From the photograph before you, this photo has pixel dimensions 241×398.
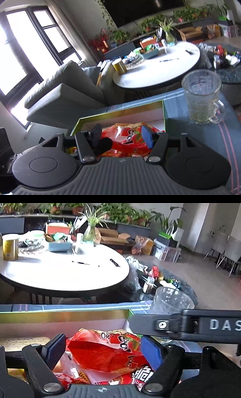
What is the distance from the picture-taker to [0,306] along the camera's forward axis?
0.949ft

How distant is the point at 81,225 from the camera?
1.050 meters

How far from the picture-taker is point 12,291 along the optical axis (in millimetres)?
974

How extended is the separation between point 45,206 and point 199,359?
217.7cm

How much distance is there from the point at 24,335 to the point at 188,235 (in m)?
4.103

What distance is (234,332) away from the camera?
7.3 cm

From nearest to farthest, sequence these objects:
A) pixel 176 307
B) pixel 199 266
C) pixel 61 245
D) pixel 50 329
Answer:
pixel 50 329
pixel 176 307
pixel 61 245
pixel 199 266

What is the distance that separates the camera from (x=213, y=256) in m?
3.851

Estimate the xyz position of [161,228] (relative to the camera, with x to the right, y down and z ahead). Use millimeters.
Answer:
(688, -1174, 2623)

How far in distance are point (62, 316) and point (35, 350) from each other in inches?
6.38

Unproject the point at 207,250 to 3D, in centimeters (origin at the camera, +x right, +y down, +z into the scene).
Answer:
(222.4, -123.8, 383.7)

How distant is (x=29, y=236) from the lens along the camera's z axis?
82.2 cm

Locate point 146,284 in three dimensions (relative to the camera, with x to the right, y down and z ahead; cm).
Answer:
(12.5, -7.7, 83.1)

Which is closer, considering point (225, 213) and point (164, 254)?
point (164, 254)

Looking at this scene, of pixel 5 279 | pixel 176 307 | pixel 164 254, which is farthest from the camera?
pixel 164 254

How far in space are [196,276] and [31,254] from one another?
7.622 ft

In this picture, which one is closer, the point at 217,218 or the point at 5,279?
the point at 5,279

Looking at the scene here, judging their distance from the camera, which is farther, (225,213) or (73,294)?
(225,213)

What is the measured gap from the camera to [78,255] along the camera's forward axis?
2.760ft

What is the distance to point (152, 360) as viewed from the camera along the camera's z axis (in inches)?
4.32

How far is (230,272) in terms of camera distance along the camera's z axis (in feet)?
10.548

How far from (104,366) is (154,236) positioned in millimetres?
2689

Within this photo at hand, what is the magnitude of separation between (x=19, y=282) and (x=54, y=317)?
388 millimetres
